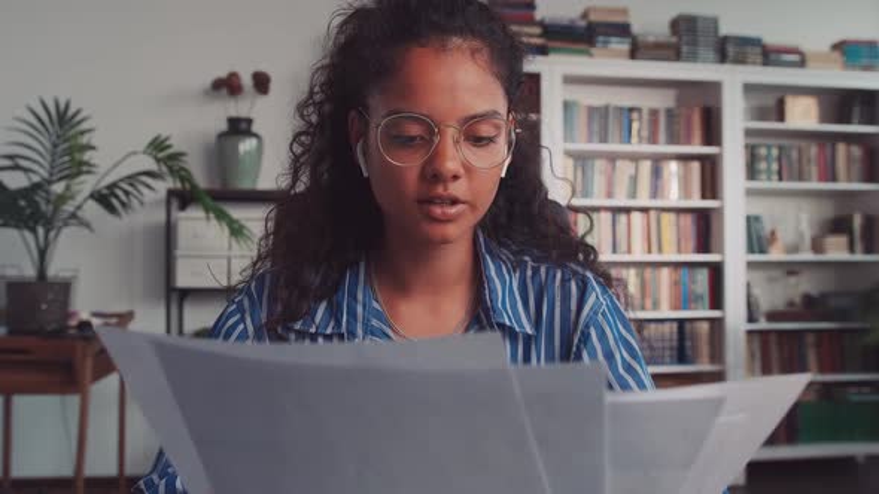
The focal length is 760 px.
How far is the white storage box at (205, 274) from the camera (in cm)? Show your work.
Opposite edges: (174, 271), (228, 271)
Real size ≈ 22.7 cm
Size in pixels = 228 - 174 = 54 px
Distance = focal length · real size / size in pixels = 760 · 22.7 / 54 = 319.5 cm
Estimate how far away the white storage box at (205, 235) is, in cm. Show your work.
Opposite edges: (175, 237), (230, 237)
Real size ≈ 22.8 cm
Size in pixels = 230 - 175 = 55 px
Distance = focal length · real size / size in pixels = 760 · 22.8 / 55 = 315.1 cm
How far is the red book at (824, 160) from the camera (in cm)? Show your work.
Opposite edges: (824, 143), (824, 181)
Real size ≈ 19.2 cm
Size in pixels = 181 - 143 = 38 px
Distance = focal length · real size / size in pixels = 760 · 19.2 / 38 = 384.0 cm
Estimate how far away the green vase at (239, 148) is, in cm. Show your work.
Opposite edges: (239, 115), (239, 189)
Real size ≈ 31.8 cm
Size in pixels = 189 - 115 = 74 px
Distance = focal length · real size / size in pixels = 760 · 31.8 / 74 = 326.6 cm
